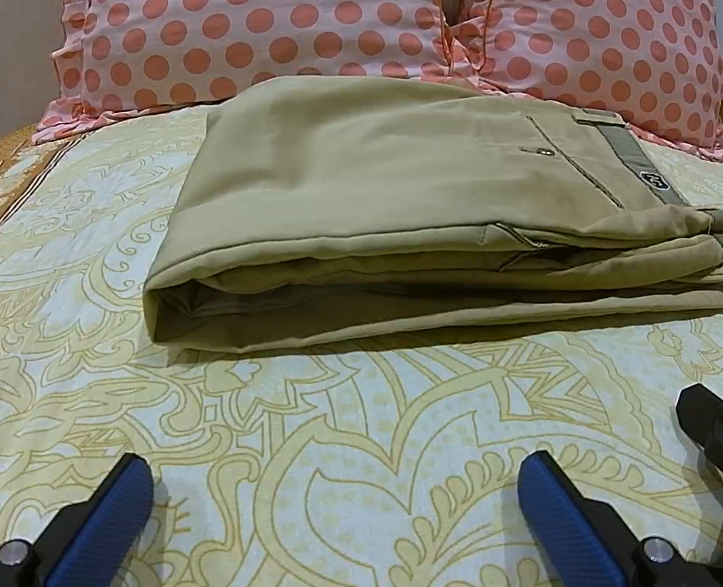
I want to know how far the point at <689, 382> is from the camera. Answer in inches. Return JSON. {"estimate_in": 5.7}
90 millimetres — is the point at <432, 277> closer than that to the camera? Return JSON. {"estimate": false}
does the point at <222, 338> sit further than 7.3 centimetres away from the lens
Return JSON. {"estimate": true}
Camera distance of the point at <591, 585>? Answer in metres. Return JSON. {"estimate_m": 0.065}
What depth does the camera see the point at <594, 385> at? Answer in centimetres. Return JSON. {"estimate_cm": 14.1}
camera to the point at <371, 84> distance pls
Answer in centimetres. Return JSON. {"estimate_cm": 27.7}
